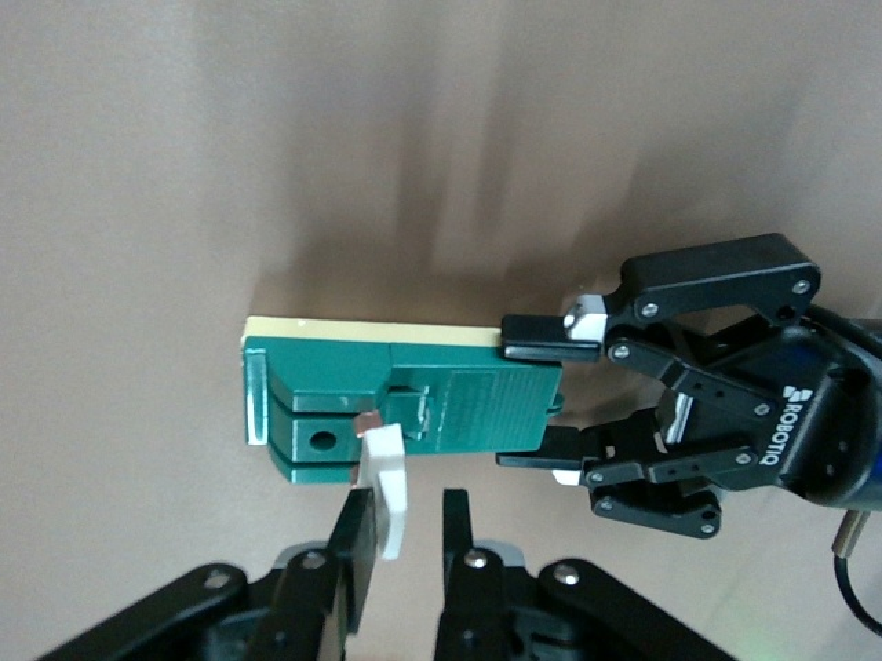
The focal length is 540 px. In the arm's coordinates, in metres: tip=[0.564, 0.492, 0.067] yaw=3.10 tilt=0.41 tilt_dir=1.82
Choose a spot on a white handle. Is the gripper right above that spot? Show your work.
White handle: at (387, 488)
Spot straight below the gripper: (400, 433)
Offset right in the image ≈ -0.006 m
Offset up in the image ≈ 0.019 m, after correcting for the viewing angle (in raw pixels, the point is below the landing spot)
Image right, in the arm's axes = (cos(yaw), sin(yaw)) = (cos(3.10), sin(3.10)) = (-0.999, 0.042)
Image up, in the arm's axes = (-sin(yaw), cos(yaw)) = (-0.042, -0.999)
Move = offset right · image right + offset up · image up = -0.006 · (-0.999, 0.042) + 0.019 · (-0.042, -0.999) = (0.005, -0.019) m
New position = tip + move = (0.564, 0.492) + (0.005, -0.019) = (0.569, 0.473) m
Length of the move = √(0.005² + (-0.019)²) = 0.01965 m
Lined up (within 0.02 m)? 0.01965 < 0.02, so yes
